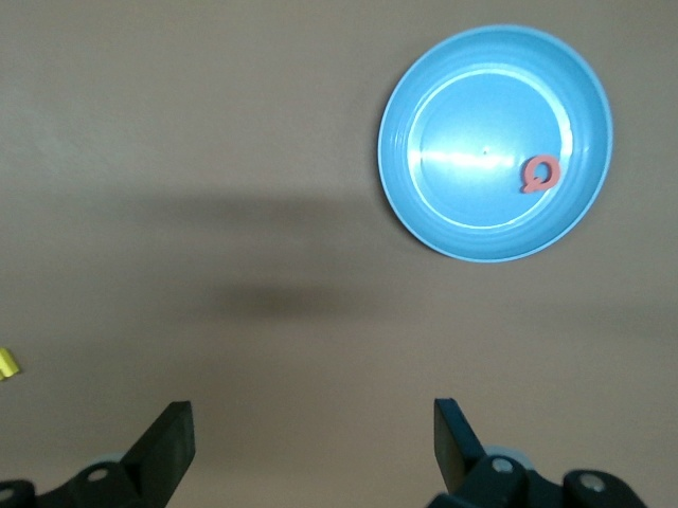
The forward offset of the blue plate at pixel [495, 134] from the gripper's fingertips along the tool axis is 21.9 cm.
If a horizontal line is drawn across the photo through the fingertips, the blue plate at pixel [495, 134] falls above it.
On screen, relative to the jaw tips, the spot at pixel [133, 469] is lower.
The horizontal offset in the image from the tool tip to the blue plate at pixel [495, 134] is 15.1 cm to the right.
